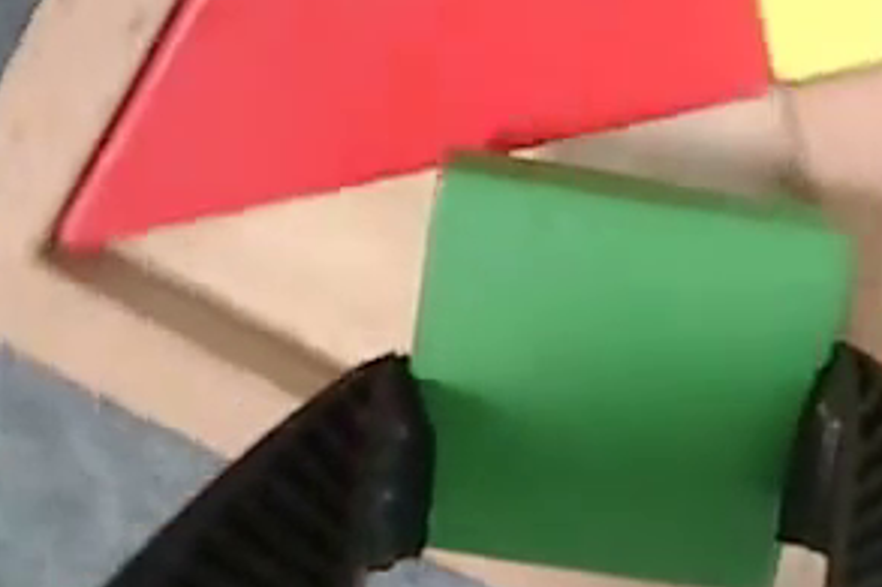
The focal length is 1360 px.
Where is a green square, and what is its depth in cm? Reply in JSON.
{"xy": [624, 335], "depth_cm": 12.7}
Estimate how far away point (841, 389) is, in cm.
12.2
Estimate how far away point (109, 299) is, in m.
0.143
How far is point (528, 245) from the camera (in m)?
0.125
